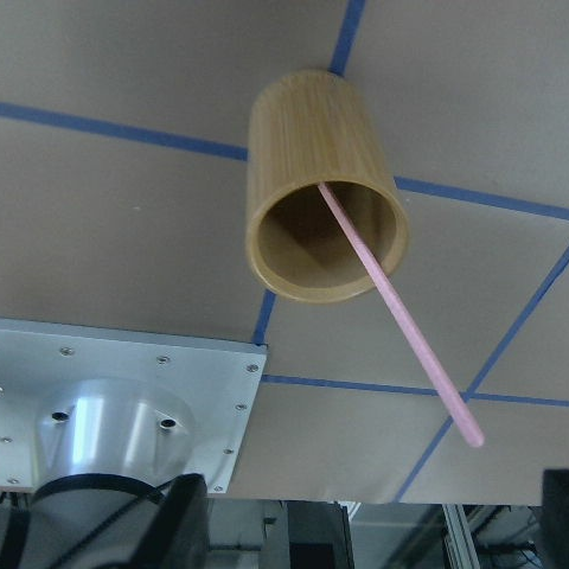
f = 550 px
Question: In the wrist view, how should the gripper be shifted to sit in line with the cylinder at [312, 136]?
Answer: 21 millimeters left; 118 millimeters up

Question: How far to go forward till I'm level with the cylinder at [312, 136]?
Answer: 130 millimeters

